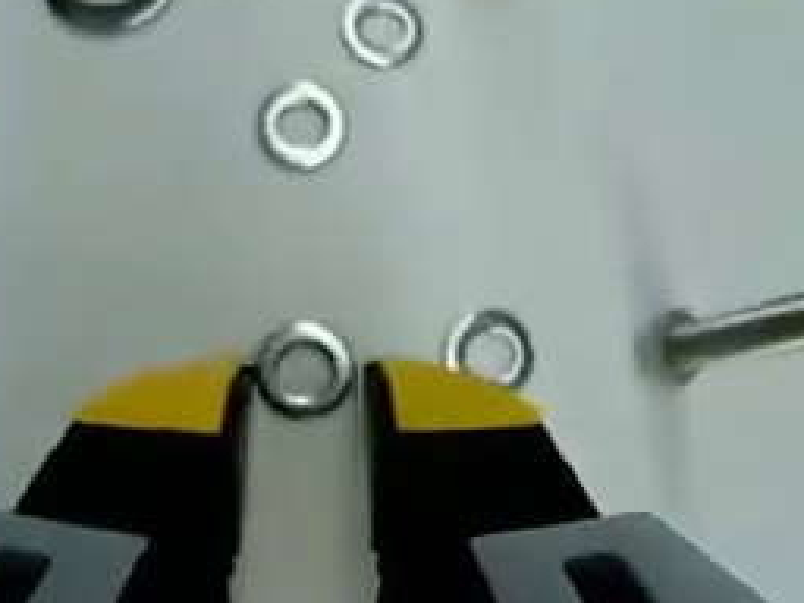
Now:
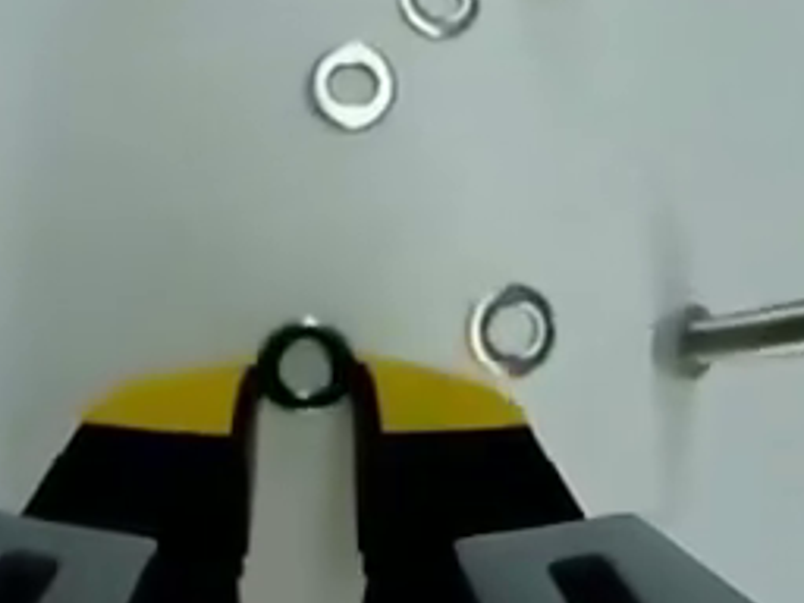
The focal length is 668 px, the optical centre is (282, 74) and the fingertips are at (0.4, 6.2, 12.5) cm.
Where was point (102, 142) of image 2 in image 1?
[60, 202]
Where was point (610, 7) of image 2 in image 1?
[560, 15]
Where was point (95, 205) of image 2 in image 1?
[60, 264]
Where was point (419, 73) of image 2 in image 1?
[369, 106]
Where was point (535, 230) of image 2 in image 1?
[506, 250]
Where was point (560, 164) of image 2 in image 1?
[523, 181]
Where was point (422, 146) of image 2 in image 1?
[380, 178]
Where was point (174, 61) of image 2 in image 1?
[124, 111]
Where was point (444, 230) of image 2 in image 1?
[412, 257]
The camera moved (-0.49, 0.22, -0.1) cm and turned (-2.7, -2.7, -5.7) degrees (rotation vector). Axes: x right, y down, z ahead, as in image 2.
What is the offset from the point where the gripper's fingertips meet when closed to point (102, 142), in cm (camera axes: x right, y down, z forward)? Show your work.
In image 1: (60, 202)
Lens distortion: too large to triangulate
Estimated depth ~ 14.4 cm
Right of the camera = (x - centre x) * depth / focal length = (102 - 282) * 14.4 / 668 = -3.9 cm
Down from the camera = (y - centre y) * depth / focal length = (142 - 74) * 14.4 / 668 = 1.5 cm
Offset = (right, down, depth) - fingertips = (-3.9, 1.5, 14.4) - (0.4, 6.2, 12.5) = (-4.3, -4.7, 1.9) cm
Between the fingers? no
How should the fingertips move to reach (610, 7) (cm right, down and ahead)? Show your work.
In image 1: (560, 15)
Lens distortion: too large to triangulate
Estimated depth ~ 15.6 cm
Right of the camera ~ 8.4 cm
Down from the camera ~ -1.7 cm
Offset = (right, down, depth) - fingertips = (8.4, -1.7, 15.6) - (0.4, 6.2, 12.5) = (8.0, -7.9, 3.1) cm
Between the fingers? no
